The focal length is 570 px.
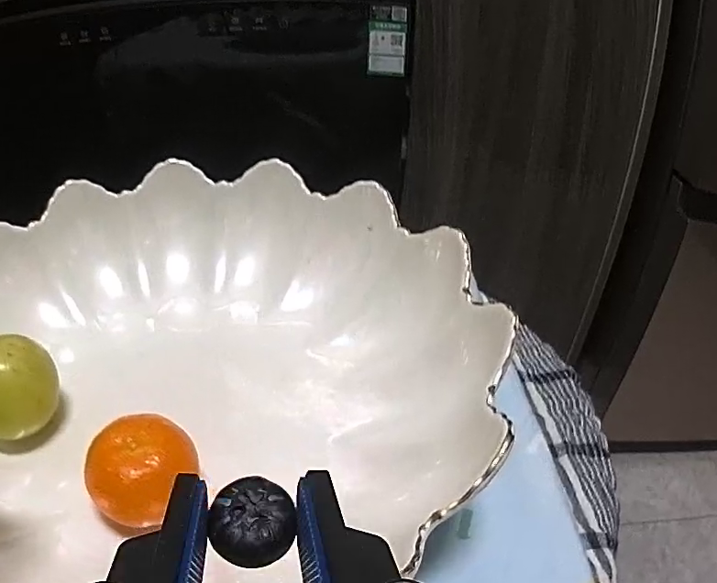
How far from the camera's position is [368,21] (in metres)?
0.598

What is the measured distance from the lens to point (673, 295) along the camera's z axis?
67.6 centimetres

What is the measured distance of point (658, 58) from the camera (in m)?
0.614

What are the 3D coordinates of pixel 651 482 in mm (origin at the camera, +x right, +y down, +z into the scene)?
(512, 303, 829)

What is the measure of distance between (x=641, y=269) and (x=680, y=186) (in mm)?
141

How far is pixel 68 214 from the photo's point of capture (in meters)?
0.296

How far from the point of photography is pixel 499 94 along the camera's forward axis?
25.72 inches

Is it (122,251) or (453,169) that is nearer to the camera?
(122,251)

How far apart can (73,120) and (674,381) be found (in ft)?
3.066

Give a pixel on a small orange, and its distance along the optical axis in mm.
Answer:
[139,467], 183 mm

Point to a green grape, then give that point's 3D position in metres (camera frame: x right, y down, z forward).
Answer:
(9,387), at (-0.145, 0.039, 0.202)

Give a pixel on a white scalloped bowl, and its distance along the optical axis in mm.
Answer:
(335, 307), 303 mm

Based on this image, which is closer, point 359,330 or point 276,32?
point 359,330

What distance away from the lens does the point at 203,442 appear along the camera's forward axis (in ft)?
0.782

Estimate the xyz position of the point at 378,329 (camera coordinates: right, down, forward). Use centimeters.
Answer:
(1.0, 1.9, 28.4)

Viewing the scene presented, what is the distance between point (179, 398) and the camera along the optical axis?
0.849ft

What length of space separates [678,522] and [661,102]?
0.631 meters

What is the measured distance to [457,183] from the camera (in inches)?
28.45

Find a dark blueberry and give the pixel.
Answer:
[252, 520]

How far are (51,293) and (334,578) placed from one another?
10.56 inches

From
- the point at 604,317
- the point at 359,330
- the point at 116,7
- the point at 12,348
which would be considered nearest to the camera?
the point at 12,348
